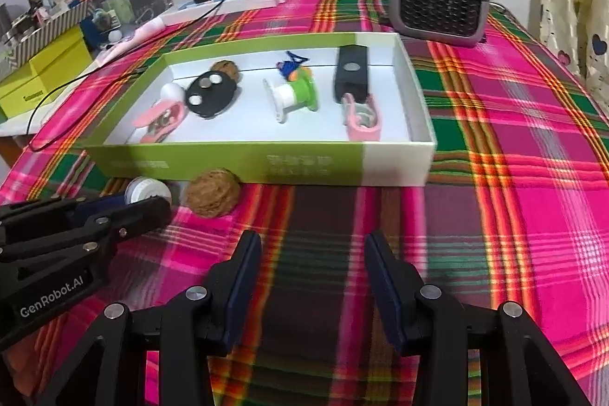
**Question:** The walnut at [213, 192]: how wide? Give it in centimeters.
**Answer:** 3 cm

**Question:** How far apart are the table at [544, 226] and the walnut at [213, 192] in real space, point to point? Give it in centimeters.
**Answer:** 20 cm

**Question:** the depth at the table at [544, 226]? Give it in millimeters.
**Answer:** 128 mm

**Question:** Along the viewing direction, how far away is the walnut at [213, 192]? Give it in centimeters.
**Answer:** 14 cm

